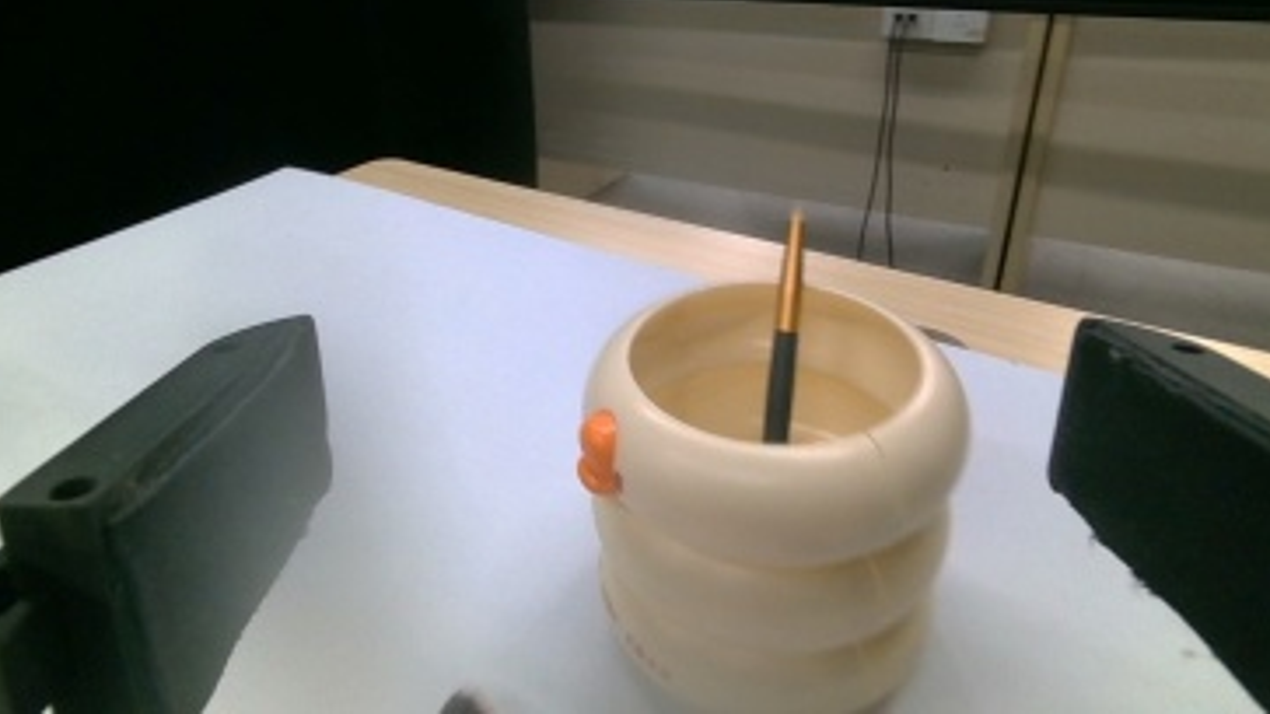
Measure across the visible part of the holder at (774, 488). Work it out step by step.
Physical span ≈ 8.9 cm
Edges: (586, 484), (953, 484)
Apparent span = 953 - 586 = 367 px
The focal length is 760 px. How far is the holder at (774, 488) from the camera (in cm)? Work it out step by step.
Distance from the camera = focal length * physical span / apparent span = 760 * 8.9 / 367 = 18.4 cm
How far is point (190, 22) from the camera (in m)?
1.29
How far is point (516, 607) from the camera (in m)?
0.26
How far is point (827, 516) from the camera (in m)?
0.17
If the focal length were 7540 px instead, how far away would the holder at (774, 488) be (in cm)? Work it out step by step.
Distance from the camera = focal length * physical span / apparent span = 7540 * 8.9 / 367 = 182.9 cm
